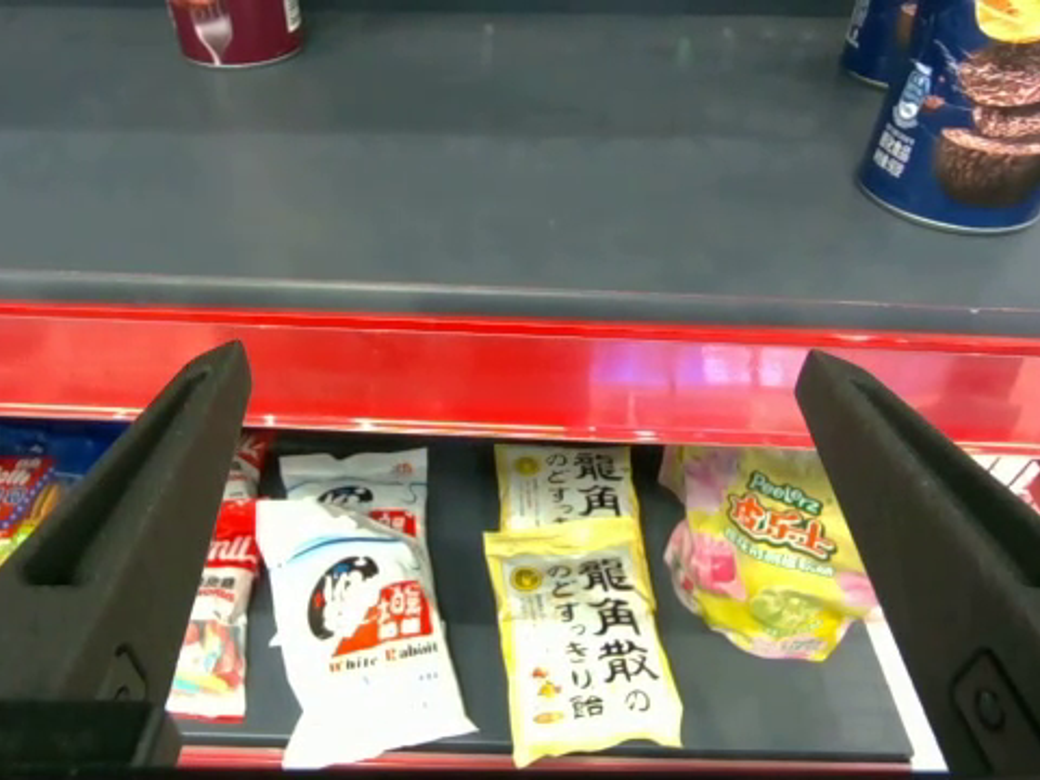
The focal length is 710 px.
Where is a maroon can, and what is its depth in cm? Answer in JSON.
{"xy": [239, 33], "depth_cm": 30.3}
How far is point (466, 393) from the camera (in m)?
0.20
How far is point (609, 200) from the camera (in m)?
0.23
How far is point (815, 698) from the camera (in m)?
0.46
